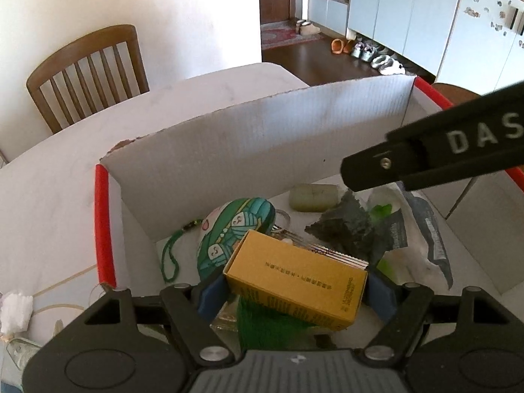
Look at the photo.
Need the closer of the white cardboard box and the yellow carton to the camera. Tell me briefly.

the yellow carton

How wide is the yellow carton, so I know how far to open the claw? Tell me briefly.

Roughly 3.6 centimetres.

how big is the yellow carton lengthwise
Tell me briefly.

7.1 centimetres or so.

